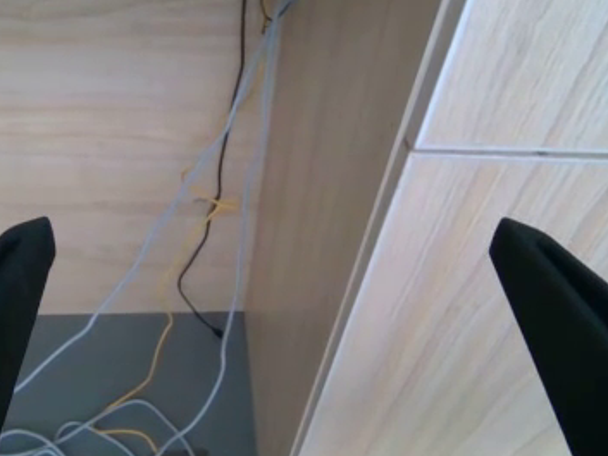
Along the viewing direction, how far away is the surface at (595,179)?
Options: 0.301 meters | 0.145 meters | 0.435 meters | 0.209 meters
0.435 meters
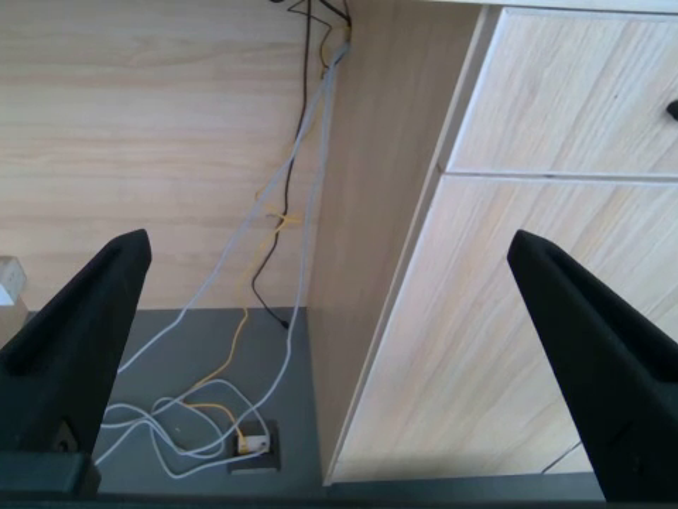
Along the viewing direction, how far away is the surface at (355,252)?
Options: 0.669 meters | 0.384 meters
0.669 meters
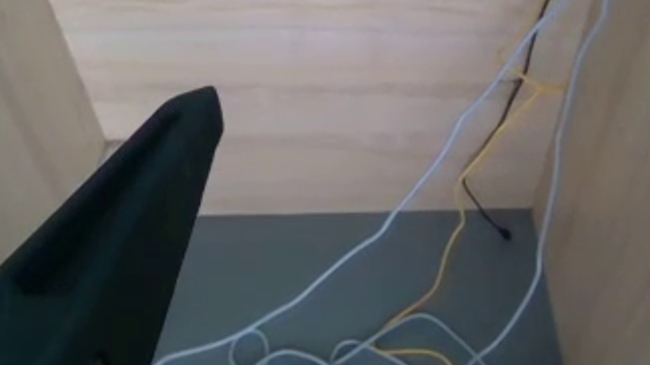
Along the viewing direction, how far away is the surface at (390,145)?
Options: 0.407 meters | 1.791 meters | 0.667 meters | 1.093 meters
1.093 meters
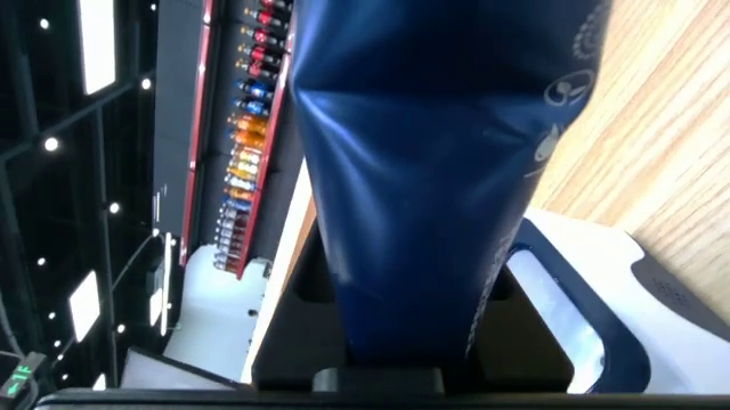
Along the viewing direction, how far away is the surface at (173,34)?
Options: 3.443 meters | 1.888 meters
1.888 meters
